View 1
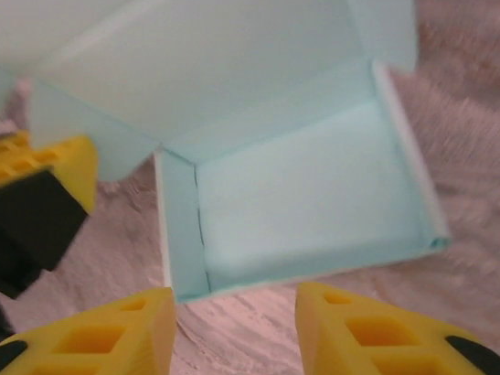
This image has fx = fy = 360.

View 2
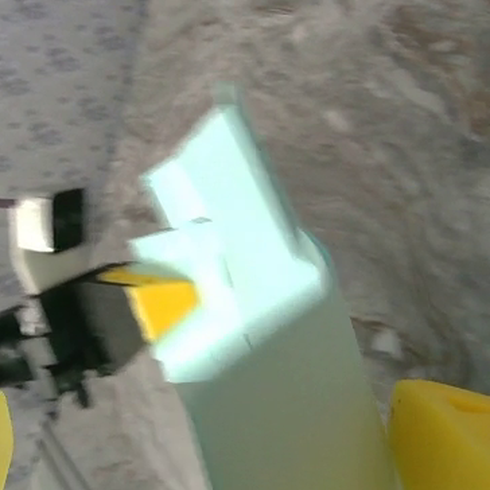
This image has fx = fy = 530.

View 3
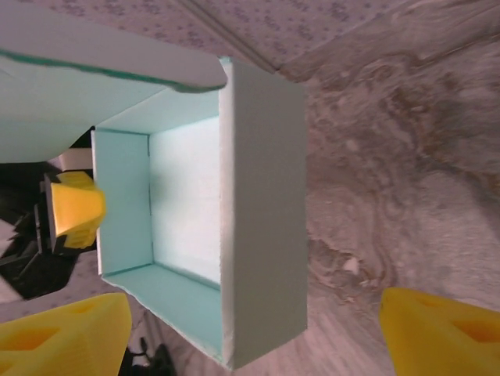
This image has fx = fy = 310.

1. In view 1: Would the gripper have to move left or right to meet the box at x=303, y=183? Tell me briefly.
Looks like right.
